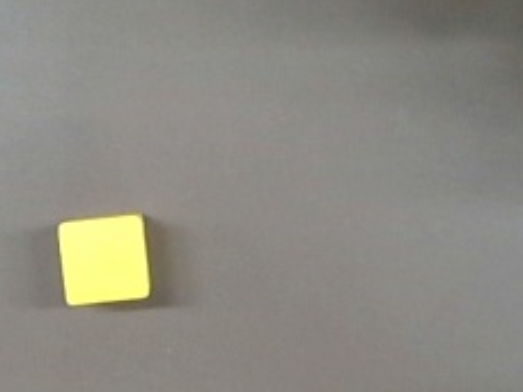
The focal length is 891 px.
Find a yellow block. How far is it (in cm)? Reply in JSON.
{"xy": [102, 257], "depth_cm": 52.3}
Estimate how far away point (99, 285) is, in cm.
52.5
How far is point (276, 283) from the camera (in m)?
0.57
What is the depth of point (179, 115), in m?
0.56
